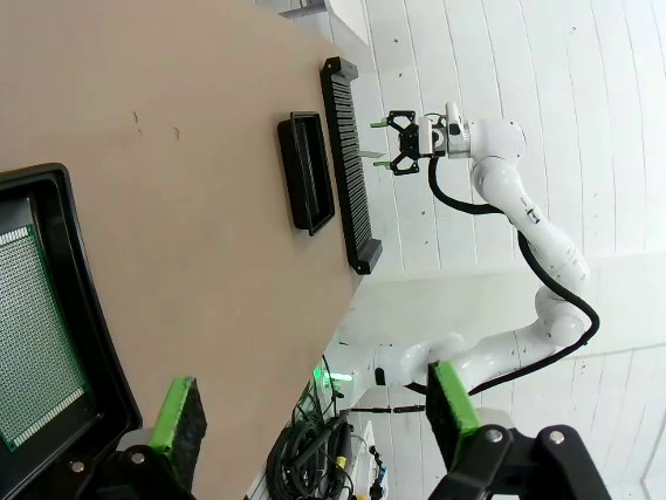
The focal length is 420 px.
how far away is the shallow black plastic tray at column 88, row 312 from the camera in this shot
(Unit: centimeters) 23.4
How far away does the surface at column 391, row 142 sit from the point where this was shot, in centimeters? 203.7
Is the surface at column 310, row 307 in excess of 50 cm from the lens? Yep
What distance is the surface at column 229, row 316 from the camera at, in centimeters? 45.3
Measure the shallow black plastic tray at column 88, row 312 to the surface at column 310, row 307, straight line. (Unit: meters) 0.479
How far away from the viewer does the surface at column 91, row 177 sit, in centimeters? 27.2
